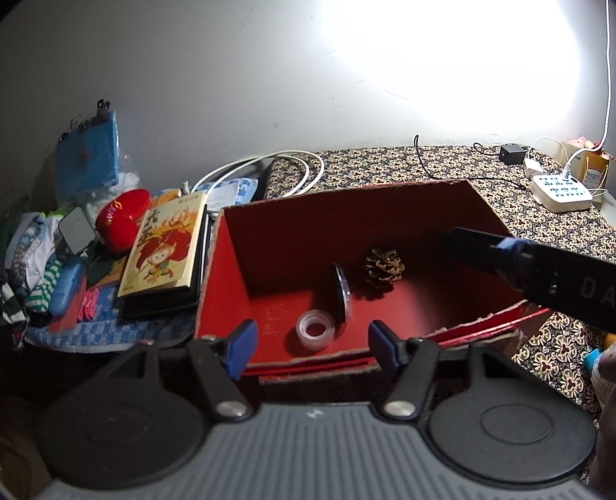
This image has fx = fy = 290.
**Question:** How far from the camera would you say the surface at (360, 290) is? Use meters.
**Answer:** About 0.349 m

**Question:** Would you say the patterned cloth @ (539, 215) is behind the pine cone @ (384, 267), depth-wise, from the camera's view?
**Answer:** Yes

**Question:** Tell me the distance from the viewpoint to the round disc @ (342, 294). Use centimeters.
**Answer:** About 31.0 cm

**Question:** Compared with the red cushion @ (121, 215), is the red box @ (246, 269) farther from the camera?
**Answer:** No

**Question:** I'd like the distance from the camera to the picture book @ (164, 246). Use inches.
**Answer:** About 16.0 in

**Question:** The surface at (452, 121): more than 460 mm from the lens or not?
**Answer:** Yes

